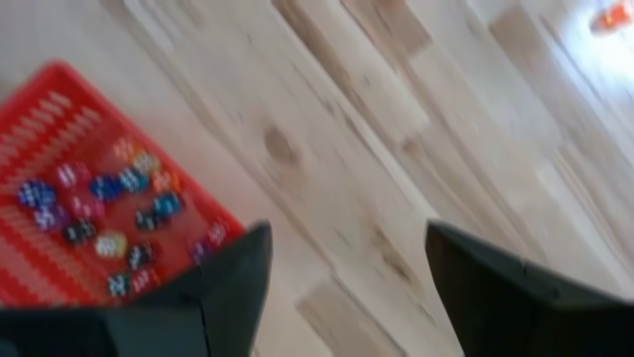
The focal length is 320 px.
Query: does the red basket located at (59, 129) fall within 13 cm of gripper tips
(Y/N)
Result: N
